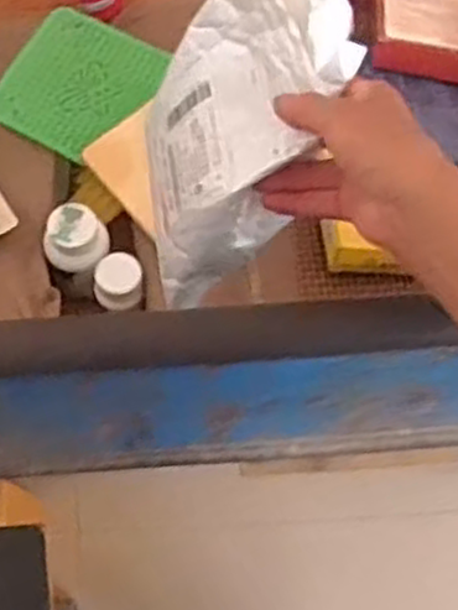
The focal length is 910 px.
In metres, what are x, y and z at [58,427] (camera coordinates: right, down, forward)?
(-0.129, 0.093, 0.673)

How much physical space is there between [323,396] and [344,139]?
0.853 ft

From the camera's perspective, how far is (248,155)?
1.784ft

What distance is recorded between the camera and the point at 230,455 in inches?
31.40

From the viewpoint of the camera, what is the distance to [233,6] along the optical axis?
55.3cm

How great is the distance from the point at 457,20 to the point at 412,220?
0.408 metres

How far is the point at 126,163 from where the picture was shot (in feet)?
2.470

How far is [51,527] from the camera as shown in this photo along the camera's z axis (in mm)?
1254

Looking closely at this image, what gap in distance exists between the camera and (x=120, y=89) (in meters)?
0.802

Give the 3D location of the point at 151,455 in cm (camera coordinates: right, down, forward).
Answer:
(-6.9, 13.3, 78.3)

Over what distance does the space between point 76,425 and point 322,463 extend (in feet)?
0.826

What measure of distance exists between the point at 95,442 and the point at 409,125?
15.09 inches

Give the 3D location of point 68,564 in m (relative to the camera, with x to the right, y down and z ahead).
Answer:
(-0.229, 0.371, 1.253)

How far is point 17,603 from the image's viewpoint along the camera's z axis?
57.8cm

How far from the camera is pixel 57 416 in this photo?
65.0cm

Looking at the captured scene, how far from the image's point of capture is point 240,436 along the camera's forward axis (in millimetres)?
772
